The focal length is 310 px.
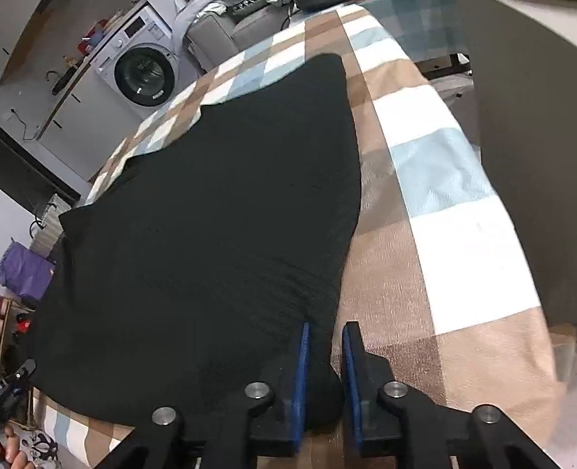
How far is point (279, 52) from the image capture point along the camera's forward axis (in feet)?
1.450

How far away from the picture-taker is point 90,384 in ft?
0.698

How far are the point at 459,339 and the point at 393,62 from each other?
0.905 ft

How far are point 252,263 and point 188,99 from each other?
1.602ft

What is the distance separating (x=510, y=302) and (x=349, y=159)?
0.138 m

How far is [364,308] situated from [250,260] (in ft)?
0.260

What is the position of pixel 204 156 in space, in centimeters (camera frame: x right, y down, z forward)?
(-8.7, -8.1, 29.6)

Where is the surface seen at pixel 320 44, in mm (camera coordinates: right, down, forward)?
(39, -281, 383)

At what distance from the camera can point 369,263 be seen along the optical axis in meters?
0.158

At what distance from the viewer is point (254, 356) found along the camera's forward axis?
15.2 cm

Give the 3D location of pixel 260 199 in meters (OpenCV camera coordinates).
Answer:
(-0.020, -0.025, 0.218)

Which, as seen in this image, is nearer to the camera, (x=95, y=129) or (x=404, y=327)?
(x=404, y=327)

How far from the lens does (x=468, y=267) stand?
0.127 meters

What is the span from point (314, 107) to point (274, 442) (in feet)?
0.835

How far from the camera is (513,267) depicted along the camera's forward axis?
11.4 centimetres

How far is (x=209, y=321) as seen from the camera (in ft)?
0.593

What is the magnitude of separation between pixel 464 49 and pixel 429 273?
110.2cm

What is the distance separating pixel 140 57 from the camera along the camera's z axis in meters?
1.836

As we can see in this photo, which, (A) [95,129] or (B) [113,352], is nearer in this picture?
(B) [113,352]

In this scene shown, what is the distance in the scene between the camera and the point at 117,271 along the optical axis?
0.888 ft

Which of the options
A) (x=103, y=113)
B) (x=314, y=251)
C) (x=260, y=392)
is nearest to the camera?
(x=260, y=392)

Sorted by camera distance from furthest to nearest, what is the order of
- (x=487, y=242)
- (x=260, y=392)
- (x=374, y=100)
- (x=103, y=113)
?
(x=103, y=113), (x=374, y=100), (x=487, y=242), (x=260, y=392)
